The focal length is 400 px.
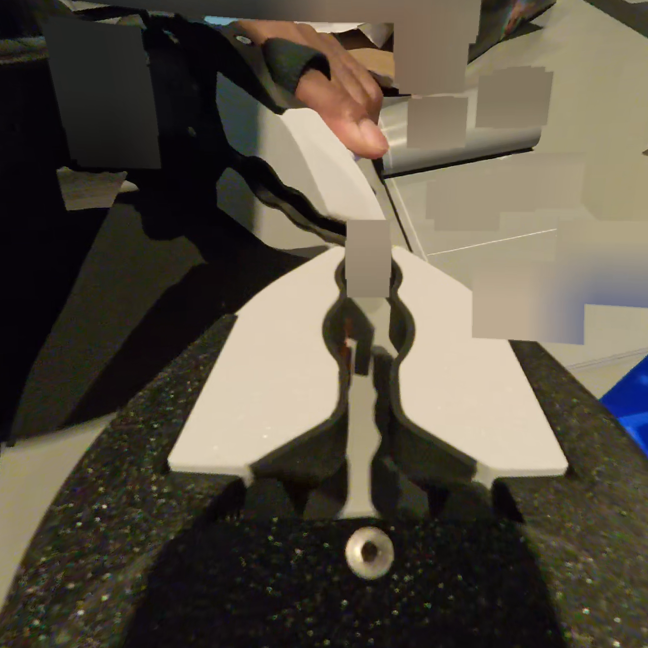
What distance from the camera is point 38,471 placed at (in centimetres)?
21.6

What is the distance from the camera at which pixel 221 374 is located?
3.29 inches

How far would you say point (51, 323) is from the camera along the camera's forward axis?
0.27 metres

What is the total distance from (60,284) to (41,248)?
0.092 ft

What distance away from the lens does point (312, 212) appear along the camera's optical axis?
15.9 cm

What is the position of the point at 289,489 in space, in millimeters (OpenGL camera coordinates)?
(-5, -28, -75)

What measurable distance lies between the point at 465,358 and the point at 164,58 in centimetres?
18.0

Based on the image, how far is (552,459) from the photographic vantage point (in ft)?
0.21

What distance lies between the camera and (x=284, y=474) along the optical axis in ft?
0.23

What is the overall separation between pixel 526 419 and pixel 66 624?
6.9 cm

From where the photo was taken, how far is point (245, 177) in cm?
17.4

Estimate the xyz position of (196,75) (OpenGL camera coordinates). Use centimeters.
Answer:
(-5.4, 10.7, -16.5)

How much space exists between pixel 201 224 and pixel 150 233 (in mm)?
39

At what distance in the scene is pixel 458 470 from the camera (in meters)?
0.07

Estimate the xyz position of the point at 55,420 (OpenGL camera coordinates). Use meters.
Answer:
(-0.137, -0.047, -0.230)

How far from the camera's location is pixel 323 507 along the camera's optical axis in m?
0.18
